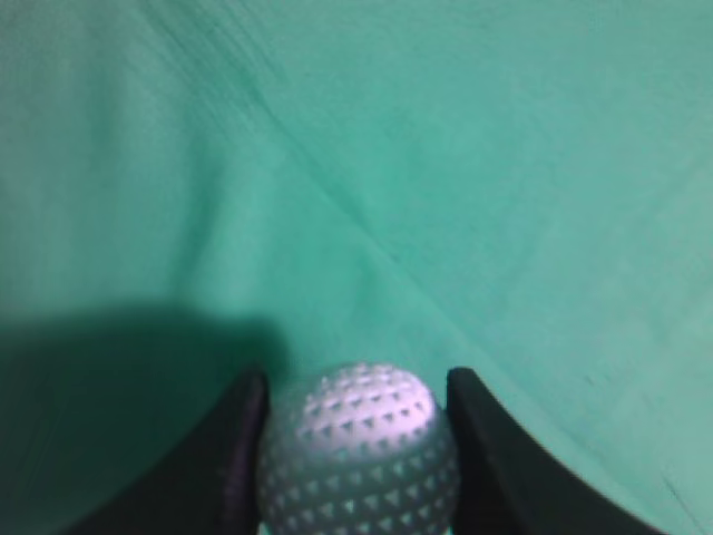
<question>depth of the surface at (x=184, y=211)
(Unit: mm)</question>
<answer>~198 millimeters</answer>
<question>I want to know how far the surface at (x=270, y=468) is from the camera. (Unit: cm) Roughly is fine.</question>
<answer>~10 centimeters</answer>
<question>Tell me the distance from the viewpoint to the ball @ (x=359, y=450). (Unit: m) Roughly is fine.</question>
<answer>~0.10 meters</answer>
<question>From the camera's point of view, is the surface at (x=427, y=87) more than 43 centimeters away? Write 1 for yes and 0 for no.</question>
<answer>0</answer>
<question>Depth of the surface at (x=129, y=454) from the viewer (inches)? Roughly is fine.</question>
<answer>~7 inches</answer>
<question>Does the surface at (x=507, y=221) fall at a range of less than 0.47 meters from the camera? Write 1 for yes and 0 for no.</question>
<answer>1</answer>
